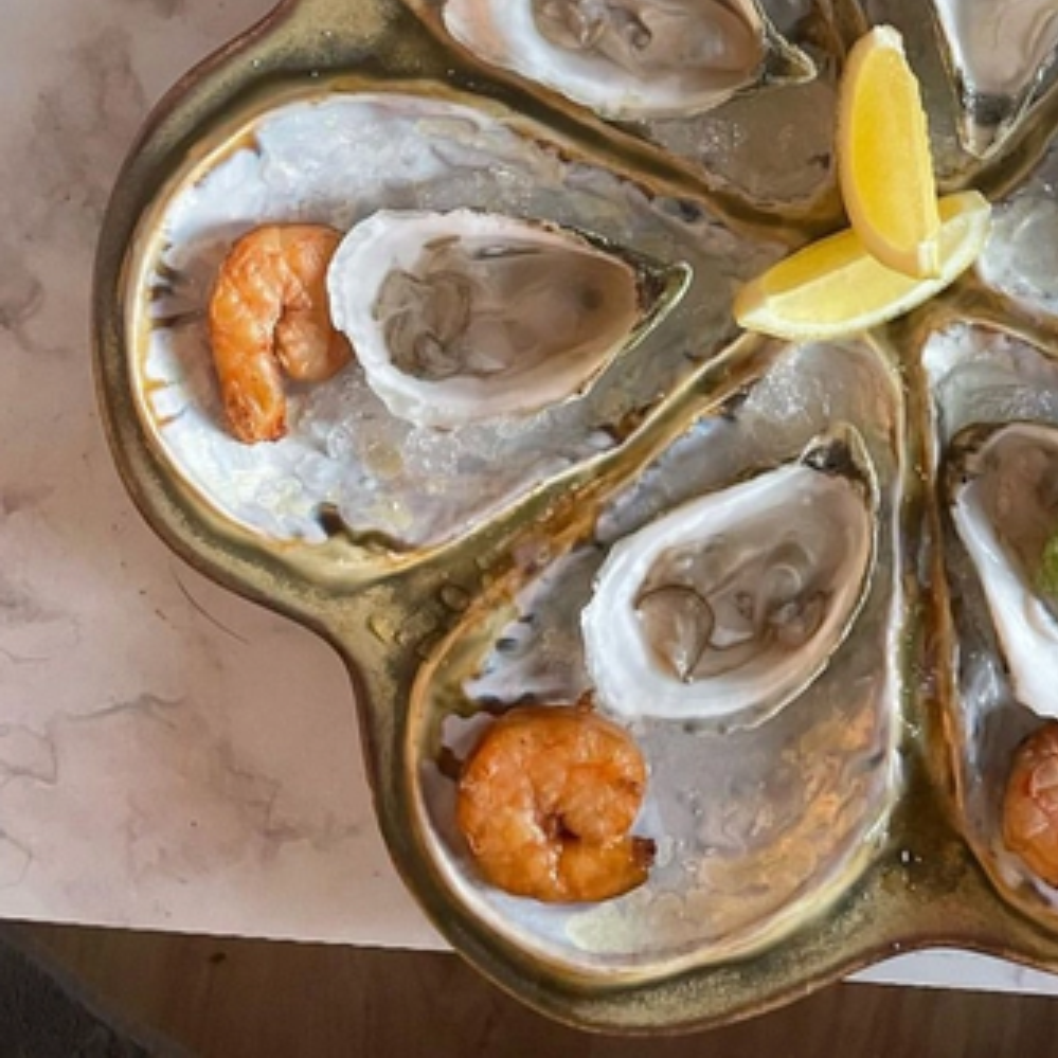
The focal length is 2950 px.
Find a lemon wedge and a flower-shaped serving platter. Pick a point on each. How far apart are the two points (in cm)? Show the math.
Lemon wedge: pixel (856, 281), depth: about 53.8 cm
Flower-shaped serving platter: pixel (999, 341), depth: about 56.5 cm
Difference in the image plane: about 3.0 cm
Depth difference = 56.5 - 53.8 = 2.7 cm
Distance = sqrt(difference in the image plane^2 + depth difference^2) = sqrt(3.0^2 + 2.7^2) = 4.0 cm
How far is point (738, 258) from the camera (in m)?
0.568
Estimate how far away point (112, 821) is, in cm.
60.3
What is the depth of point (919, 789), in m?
0.562
